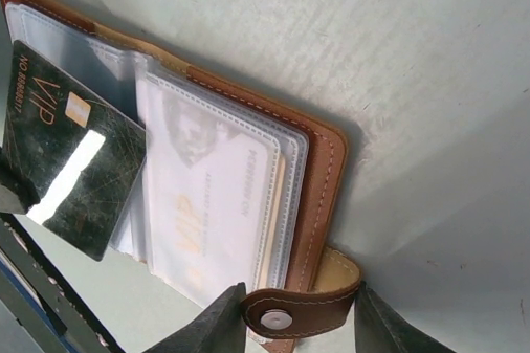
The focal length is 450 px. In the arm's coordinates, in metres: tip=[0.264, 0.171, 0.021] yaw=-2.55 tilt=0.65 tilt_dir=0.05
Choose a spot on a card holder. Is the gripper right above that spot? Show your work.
Card holder: at (314, 298)
Going straight down, the gripper lands at: (305, 288)
Offset right in the image ~ 0.013 m
Offset up in the image ~ 0.013 m, ignoring height (the point only appears below the landing spot because of the viewpoint)
Image right, in the arm's axes = (cos(yaw), sin(yaw)) = (cos(-2.55), sin(-2.55)) = (-0.830, -0.558)
Image up, in the arm's axes = (-sin(yaw), cos(yaw)) = (0.558, -0.830)
Move = offset right * image right + offset up * image up = 0.013 * (-0.830, -0.558) + 0.013 * (0.558, -0.830) = (-0.004, -0.018) m
Target = tip + move = (0.264, 0.171) + (-0.004, -0.018) = (0.260, 0.153) m
Length of the move = sqrt((-0.004)**2 + (-0.018)**2) = 0.018 m
Lined up (within 0.02 m)? 0.018 < 0.02, so yes
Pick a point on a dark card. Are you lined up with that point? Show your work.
Dark card: at (73, 144)
Going straight down, the gripper lands at: (305, 288)
Offset right in the image ~ -0.096 m
Offset up in the image ~ 0.034 m
Image right, in the arm's axes = (cos(yaw), sin(yaw)) = (cos(-2.55), sin(-2.55)) = (-0.830, -0.558)
Image up, in the arm's axes = (-sin(yaw), cos(yaw)) = (0.558, -0.830)
Move = offset right * image right + offset up * image up = -0.096 * (-0.830, -0.558) + 0.034 * (0.558, -0.830) = (0.099, 0.025) m
Target = tip + move = (0.264, 0.171) + (0.099, 0.025) = (0.363, 0.196) m
Length of the move = sqrt(0.099**2 + 0.025**2) = 0.102 m
Lined up (within 0.02 m)? 0.102 >= 0.02, so no
